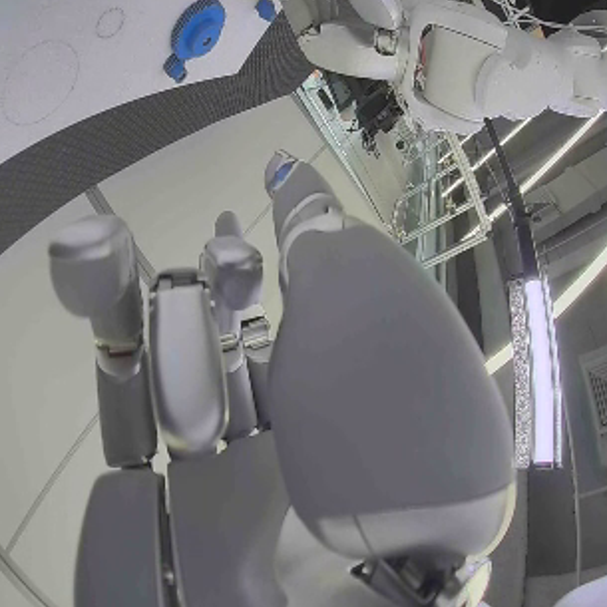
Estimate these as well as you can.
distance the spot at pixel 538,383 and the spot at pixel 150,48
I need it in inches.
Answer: 32.3 in.
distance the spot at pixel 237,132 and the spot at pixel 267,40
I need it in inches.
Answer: 34.7 in.
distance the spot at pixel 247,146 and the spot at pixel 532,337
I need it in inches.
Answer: 48.7 in.
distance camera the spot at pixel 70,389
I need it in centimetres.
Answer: 84.4 cm.
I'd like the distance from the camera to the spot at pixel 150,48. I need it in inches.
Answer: 7.2 in.
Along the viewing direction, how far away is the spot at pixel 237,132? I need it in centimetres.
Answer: 113.1 cm.
